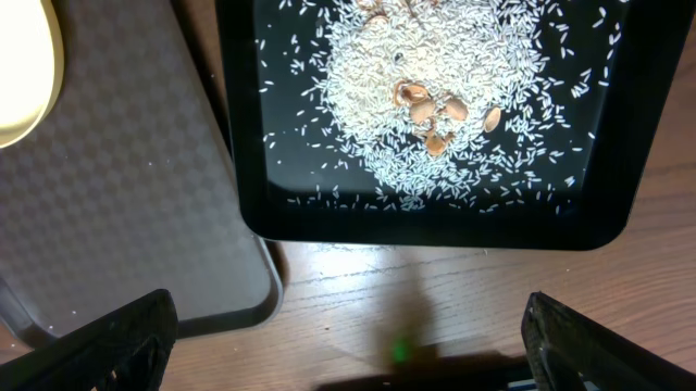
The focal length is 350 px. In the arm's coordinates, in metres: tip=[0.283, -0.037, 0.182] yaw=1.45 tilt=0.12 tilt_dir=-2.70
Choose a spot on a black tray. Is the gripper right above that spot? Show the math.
Black tray: at (617, 112)
Where the gripper would land: (361, 158)
Error right in the image ~ 0.177 m
Error up in the image ~ 0.040 m
Image right, in the arm's axes = (cos(yaw), sin(yaw)) = (cos(1.45), sin(1.45)) = (0.121, 0.993)
Image up, in the arm's axes = (-sin(yaw), cos(yaw)) = (-0.993, 0.121)
Move = error right * image right + error up * image up = 0.177 * (0.121, 0.993) + 0.040 * (-0.993, 0.121) = (-0.018, 0.181) m
Goal = tip + move = (0.283, -0.037) + (-0.018, 0.181) = (0.265, 0.144) m
Length of the move = sqrt((-0.018)**2 + 0.181**2) = 0.182 m
Lined up (within 0.02 m)? 0.182 >= 0.02, so no
